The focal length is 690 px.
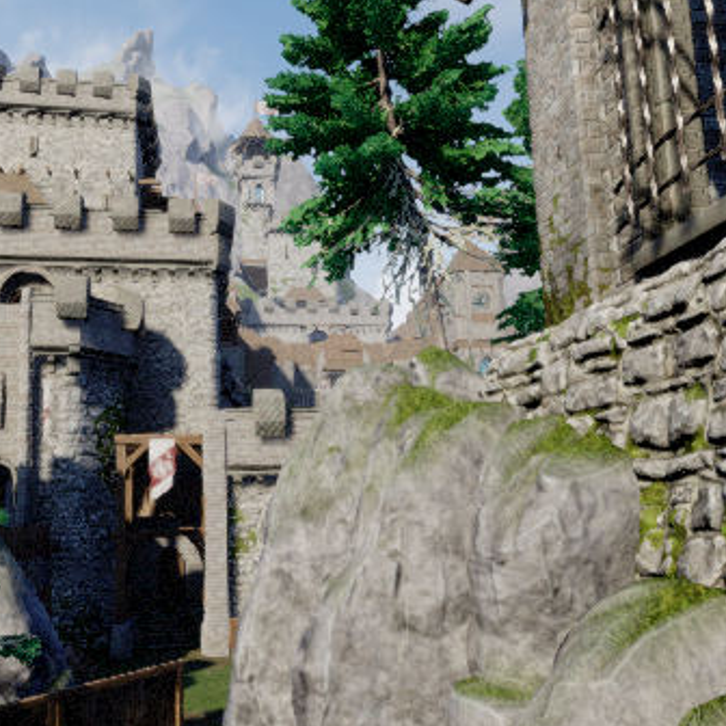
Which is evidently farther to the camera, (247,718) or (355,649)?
(247,718)

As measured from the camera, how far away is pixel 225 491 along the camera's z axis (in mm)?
30241

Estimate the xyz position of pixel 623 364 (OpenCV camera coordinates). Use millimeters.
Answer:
(2357, 40, 6445)

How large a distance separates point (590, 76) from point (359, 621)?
6382 millimetres

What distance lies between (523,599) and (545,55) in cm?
657

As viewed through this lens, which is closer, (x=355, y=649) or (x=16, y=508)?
(x=355, y=649)

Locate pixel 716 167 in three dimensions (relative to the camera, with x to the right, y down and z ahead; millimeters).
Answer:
(4616, -2513, 9604)

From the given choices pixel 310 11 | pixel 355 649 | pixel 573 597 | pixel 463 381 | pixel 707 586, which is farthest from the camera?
pixel 310 11

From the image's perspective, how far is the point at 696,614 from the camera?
451cm

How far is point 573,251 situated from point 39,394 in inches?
1171

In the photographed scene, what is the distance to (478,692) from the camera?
17.0 feet

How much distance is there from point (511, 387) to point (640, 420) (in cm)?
241

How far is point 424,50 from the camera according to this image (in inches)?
569

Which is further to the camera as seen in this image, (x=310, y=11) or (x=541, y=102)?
(x=310, y=11)

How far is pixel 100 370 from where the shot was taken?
33691 mm

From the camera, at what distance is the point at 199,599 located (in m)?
34.6

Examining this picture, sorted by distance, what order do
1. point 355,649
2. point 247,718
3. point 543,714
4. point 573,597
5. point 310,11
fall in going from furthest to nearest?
point 310,11 → point 247,718 → point 355,649 → point 573,597 → point 543,714

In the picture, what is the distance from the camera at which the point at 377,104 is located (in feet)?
47.7

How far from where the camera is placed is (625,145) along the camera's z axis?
23.1ft

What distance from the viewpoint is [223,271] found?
39.2 metres

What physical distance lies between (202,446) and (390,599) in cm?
2791

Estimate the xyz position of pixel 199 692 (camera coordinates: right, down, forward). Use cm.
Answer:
(-562, 1138, 2261)

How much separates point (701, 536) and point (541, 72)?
6157 mm
